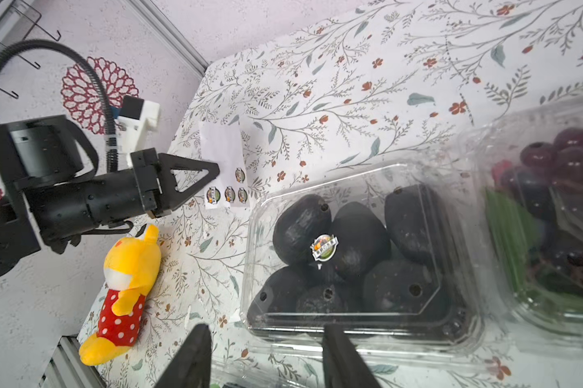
How far to the left or right of where the gripper is pointing is the red polka-dot dress?
A. right by 0.231 meters B. left by 0.231 meters
B
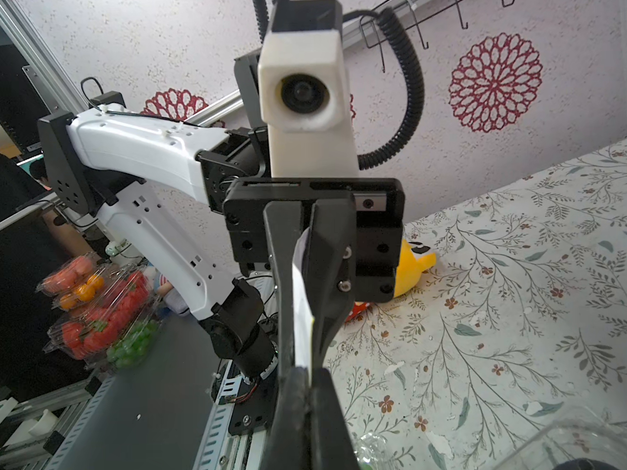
How far to the left or right of where the gripper is pointing is the sheet at <592, 294>?
A. right by 0.335 meters B. left by 0.335 meters
A
